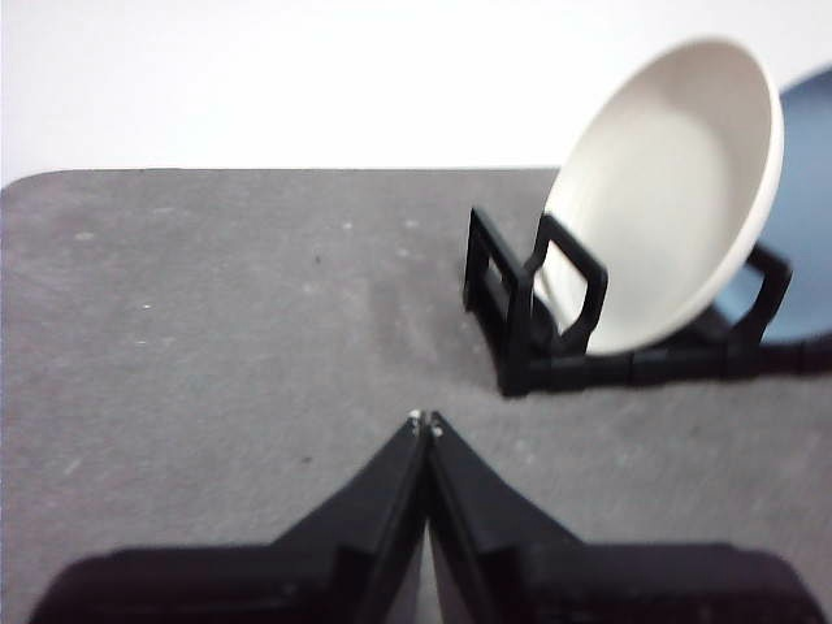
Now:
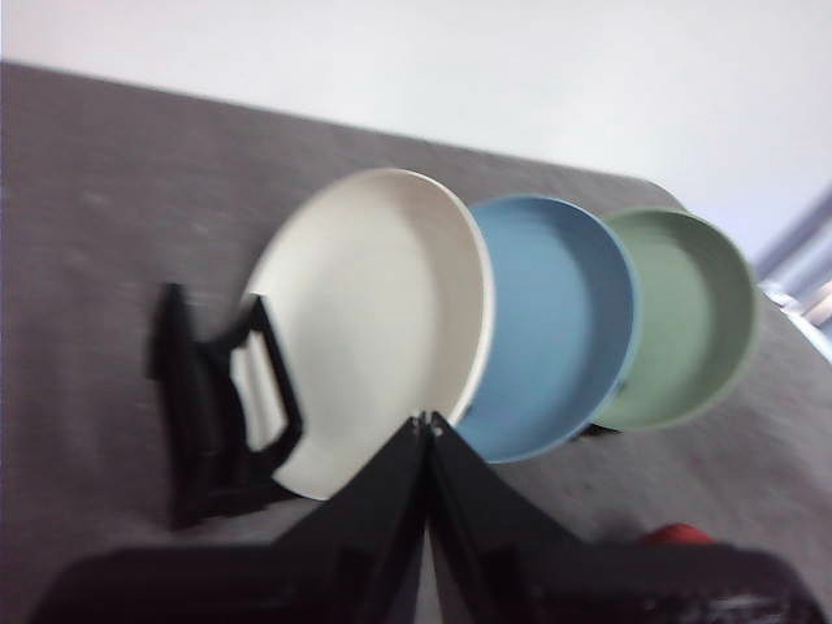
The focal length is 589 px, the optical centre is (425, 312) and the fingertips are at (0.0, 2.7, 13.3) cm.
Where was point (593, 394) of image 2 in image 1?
out of view
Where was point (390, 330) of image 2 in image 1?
[683, 207]
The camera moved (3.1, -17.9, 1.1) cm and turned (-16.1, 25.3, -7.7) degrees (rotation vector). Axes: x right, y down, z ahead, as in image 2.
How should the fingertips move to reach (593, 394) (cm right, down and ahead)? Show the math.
Match in image 1: out of view, so can't triangulate
Estimated depth ~ 37.4 cm
Right of the camera = (x - centre x) * depth / focal length = (593 - 425) * 37.4 / 589 = 10.7 cm
Down from the camera = (y - centre y) * depth / focal length = (394 - 312) * 37.4 / 589 = 5.2 cm
Offset = (right, down, depth) - fingertips = (10.7, 5.2, 37.4) - (0.0, 2.7, 13.3) = (10.7, 2.5, 24.1) cm
If I closed now, would that point be between the fingertips? no
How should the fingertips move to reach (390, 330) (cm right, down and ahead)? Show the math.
Match in image 1: (683, 207)
Lens distortion: small
With the camera's turn undone = (683, 207) rotated by (16.1, -25.3, 7.7) degrees = (439, 59)
Parallax in y = 59 - 330 = -271 px
Pixels from centre = 59 - 312 = -253 px
Depth = (focal length * move down - pixels from centre * move ahead) / parallax = (589 * (-17.9) - (-253) * 1.1) / (-271) = (-10543.1 - (-278.3)) / (-271) = -10264.8 / (-271) = 37.9 cm
Right of the camera = (x - centre x) * depth / focal length = (390 - 425) * 37.9 / 589 = -2.3 cm
Down from the camera = (y - centre y) * depth / focal length = (330 - 312) * 37.9 / 589 = 1.2 cm
Offset = (right, down, depth) - fingertips = (-2.3, 1.2, 37.9) - (0.0, 2.7, 13.3) = (-2.3, -1.5, 24.6) cm
If I closed now, would that point be between the fingertips? no
